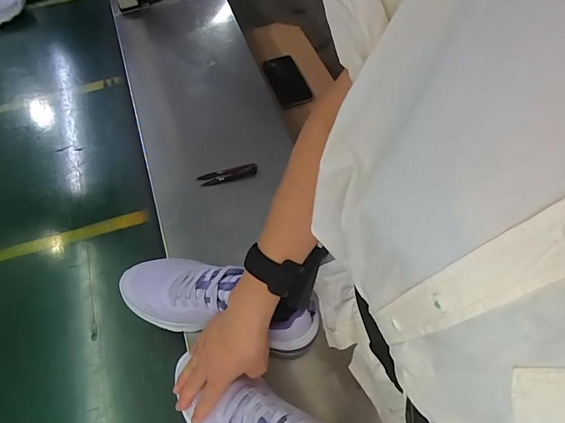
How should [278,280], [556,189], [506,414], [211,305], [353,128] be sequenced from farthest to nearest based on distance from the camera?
1. [211,305]
2. [278,280]
3. [353,128]
4. [506,414]
5. [556,189]

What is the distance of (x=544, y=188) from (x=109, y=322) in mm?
560

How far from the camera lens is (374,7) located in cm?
21.6

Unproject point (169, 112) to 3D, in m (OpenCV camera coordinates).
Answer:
(-0.220, -0.193, 0.752)

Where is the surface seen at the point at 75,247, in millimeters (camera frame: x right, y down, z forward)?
(-337, 58, 615)

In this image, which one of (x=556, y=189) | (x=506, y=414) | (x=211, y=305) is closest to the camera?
(x=556, y=189)

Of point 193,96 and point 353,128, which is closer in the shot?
point 353,128

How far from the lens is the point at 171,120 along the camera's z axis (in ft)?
2.472

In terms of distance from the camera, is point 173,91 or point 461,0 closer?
point 461,0

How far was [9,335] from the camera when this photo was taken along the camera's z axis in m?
0.542

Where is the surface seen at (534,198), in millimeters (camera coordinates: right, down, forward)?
(108, -6, 182)

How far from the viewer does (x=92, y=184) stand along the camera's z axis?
0.709 metres

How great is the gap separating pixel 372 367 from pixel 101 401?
1.195 ft

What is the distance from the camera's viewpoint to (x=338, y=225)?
0.324 meters

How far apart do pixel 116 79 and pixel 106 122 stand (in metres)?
0.098

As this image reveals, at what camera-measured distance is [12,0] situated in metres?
0.827

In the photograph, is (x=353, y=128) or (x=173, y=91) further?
(x=173, y=91)

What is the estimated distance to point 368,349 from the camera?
0.426 m

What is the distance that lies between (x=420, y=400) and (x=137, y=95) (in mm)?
690

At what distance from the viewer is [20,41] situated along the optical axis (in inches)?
31.44

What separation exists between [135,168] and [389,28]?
62.4 cm

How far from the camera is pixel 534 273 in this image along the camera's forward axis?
0.622 feet

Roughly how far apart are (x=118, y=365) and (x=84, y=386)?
2.09 inches
